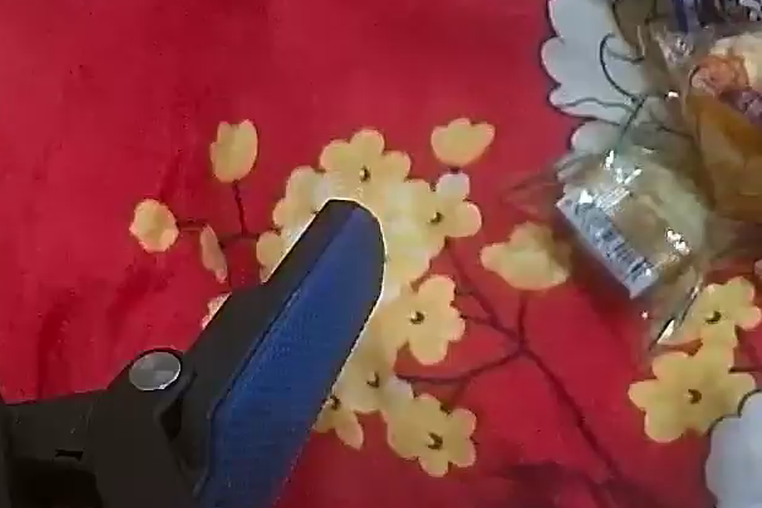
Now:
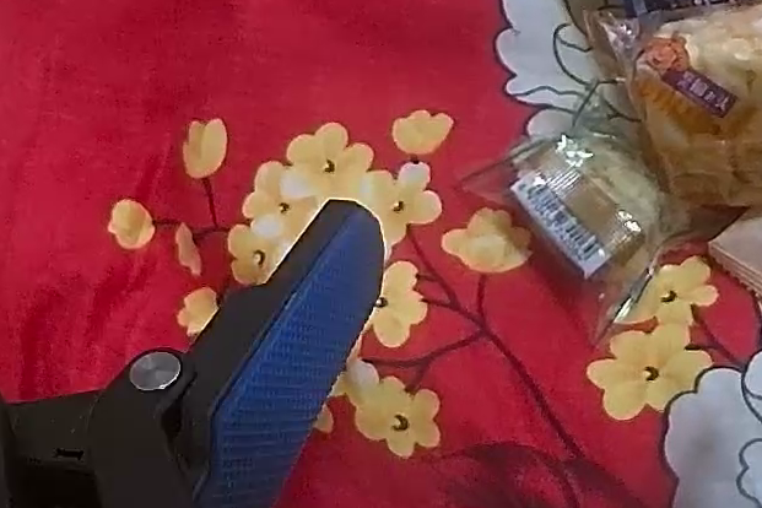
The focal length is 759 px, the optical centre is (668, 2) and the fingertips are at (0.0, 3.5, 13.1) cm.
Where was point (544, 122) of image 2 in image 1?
[589, 135]
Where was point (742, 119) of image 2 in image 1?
out of view
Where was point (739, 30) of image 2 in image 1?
out of view
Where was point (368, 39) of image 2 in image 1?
[409, 43]
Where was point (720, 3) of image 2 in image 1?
out of view
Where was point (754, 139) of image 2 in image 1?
out of view
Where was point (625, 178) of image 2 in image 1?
[673, 196]
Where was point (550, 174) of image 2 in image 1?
[598, 191]
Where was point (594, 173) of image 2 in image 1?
[643, 190]
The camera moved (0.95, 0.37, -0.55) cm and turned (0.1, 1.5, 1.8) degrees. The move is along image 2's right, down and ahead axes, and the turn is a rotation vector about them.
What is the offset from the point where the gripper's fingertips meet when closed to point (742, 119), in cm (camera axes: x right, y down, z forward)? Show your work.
In image 1: out of view, so can't triangulate
Estimated depth ≈ 18.1 cm
Right of the camera = (x − centre x) × depth / focal length = (742 − 668) × 18.1 / 759 = 1.8 cm
Down from the camera = (y − centre y) × depth / focal length = (119 − 2) × 18.1 / 759 = 2.8 cm
Offset = (right, down, depth) − fingertips = (1.8, 2.8, 18.1) − (0.0, 3.5, 13.1) = (1.8, -0.7, 5.0) cm
Between the fingers? no
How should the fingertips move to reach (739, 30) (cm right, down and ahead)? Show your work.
In image 1: out of view, so can't triangulate
Estimated depth ≈ 18.3 cm
Right of the camera = (x − centre x) × depth / focal length = (739 − 668) × 18.3 / 759 = 1.7 cm
Down from the camera = (y − centre y) × depth / focal length = (30 − 2) × 18.3 / 759 = 0.7 cm
Offset = (right, down, depth) − fingertips = (1.7, 0.7, 18.3) − (0.0, 3.5, 13.1) = (1.7, -2.8, 5.2) cm
Between the fingers? no
